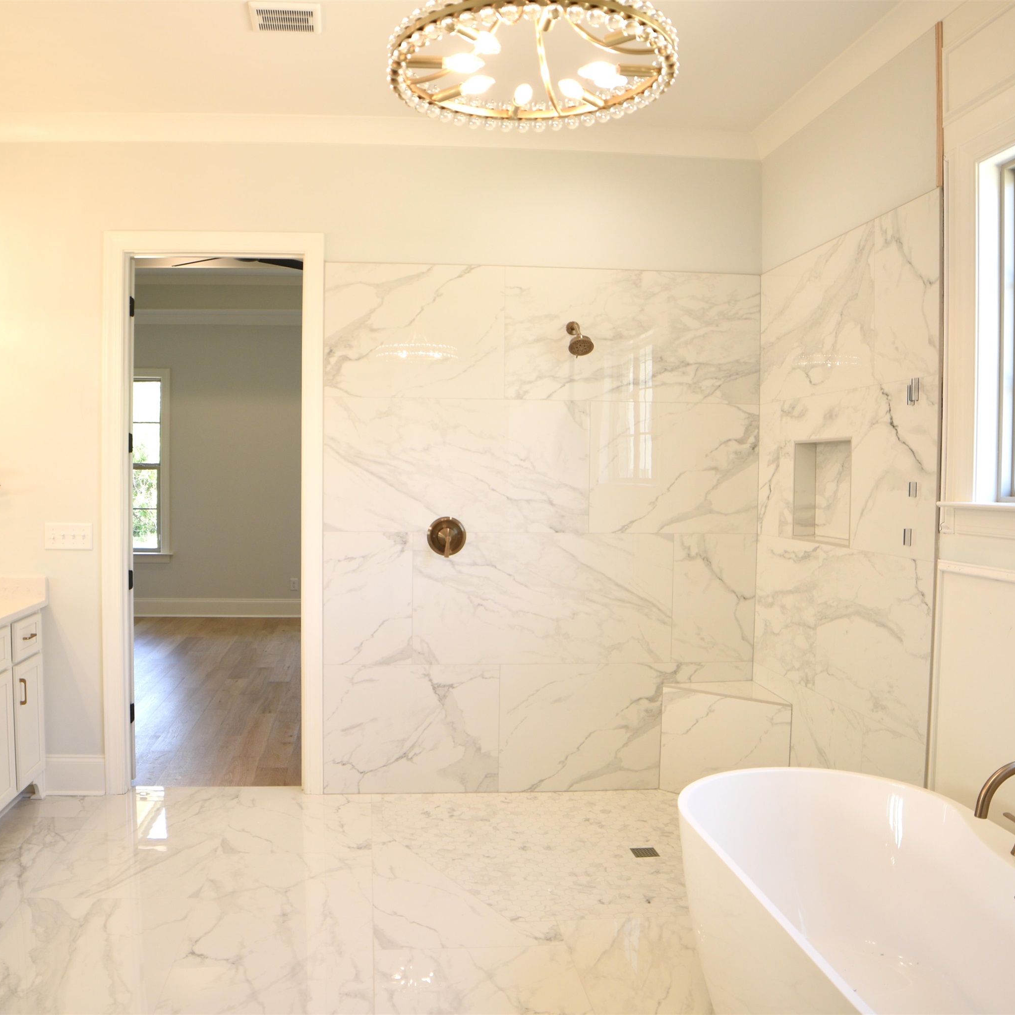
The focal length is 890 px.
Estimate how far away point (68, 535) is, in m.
3.90
